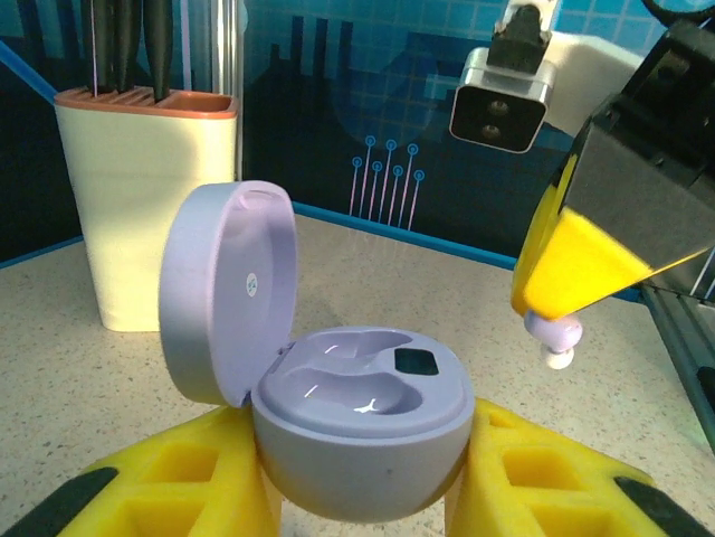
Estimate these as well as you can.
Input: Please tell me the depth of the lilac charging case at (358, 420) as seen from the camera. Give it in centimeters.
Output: 6.3 centimeters
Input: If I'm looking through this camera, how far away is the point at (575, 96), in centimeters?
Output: 19.5 centimeters
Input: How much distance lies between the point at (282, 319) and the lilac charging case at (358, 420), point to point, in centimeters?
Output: 4.6 centimeters
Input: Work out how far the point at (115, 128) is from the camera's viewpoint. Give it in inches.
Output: 12.4 inches
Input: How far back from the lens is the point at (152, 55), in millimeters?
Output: 359 millimeters
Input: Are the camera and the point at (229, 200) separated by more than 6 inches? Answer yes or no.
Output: no
